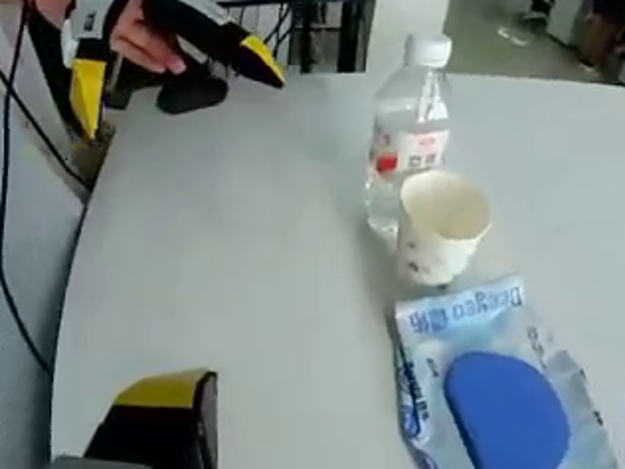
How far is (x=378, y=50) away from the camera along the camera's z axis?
1.925 m

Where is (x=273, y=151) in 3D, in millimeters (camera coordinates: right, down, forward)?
(-45, -92, 466)

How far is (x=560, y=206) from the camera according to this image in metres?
0.403

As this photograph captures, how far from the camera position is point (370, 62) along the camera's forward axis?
1.969 m

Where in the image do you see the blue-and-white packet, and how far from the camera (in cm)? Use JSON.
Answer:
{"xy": [507, 432], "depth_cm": 22.7}

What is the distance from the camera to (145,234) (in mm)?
371

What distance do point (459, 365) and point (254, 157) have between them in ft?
1.006

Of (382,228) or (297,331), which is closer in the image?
(297,331)

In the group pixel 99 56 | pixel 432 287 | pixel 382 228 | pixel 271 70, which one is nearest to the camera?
pixel 99 56

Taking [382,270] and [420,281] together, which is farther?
[382,270]

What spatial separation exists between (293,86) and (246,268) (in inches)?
13.47

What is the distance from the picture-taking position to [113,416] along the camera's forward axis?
0.295ft

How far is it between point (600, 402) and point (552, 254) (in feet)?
0.525

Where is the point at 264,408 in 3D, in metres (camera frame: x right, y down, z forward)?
(-0.037, 0.114, 0.260)

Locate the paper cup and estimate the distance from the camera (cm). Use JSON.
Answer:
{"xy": [442, 228], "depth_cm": 27.0}

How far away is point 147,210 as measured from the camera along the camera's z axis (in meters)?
0.394

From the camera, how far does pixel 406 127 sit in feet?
0.946

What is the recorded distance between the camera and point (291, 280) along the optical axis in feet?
1.109

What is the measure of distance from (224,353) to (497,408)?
0.191 meters
